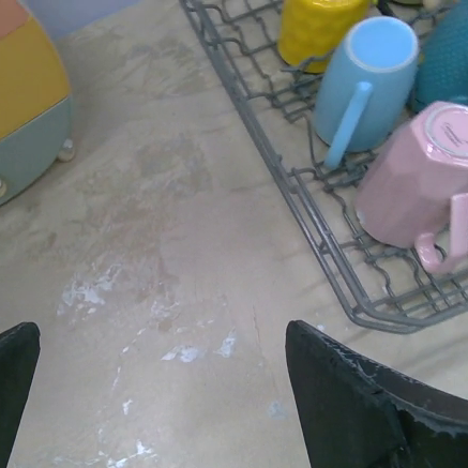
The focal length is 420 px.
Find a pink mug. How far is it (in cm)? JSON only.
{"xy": [437, 161], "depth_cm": 29.2}
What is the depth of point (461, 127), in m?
0.298
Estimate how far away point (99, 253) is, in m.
0.433
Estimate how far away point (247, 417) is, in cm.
36.6
